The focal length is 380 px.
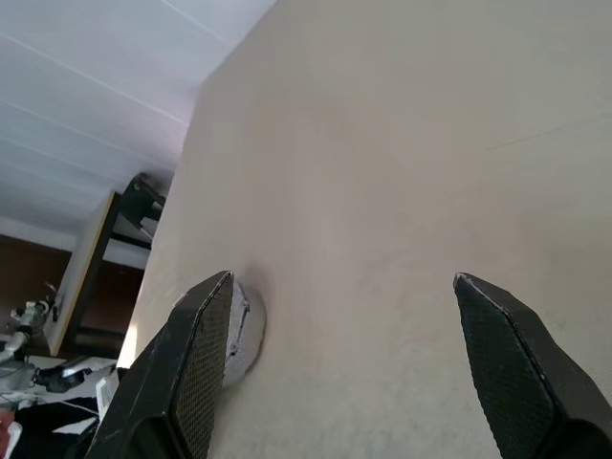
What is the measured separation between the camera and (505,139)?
0.640 feet

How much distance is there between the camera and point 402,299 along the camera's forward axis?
20.9cm

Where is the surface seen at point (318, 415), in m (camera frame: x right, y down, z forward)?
(0.011, 0.113, 0.225)

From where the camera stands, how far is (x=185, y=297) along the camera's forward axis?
0.089 metres

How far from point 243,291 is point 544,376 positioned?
27.6cm

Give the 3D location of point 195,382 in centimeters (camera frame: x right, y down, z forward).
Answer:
(-2.0, 3.0, 7.2)

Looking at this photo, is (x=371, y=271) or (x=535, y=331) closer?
(x=535, y=331)

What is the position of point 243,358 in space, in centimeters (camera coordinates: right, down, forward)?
(-4.5, 10.2, 29.4)

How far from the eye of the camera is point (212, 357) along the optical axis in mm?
83

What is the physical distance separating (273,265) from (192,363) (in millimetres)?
263

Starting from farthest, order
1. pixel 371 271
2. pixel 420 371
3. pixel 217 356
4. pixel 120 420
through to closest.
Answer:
pixel 371 271 → pixel 420 371 → pixel 217 356 → pixel 120 420

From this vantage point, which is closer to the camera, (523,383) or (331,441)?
(523,383)

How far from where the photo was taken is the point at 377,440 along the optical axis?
18.6 cm

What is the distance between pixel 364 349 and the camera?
0.218 m

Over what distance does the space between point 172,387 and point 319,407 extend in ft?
0.609

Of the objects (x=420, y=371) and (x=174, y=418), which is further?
(x=420, y=371)

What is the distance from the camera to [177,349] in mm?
71

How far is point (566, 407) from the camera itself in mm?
61

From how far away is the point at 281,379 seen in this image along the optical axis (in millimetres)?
266

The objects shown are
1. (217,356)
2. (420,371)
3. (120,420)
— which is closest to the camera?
(120,420)

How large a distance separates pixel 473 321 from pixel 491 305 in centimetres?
1.2
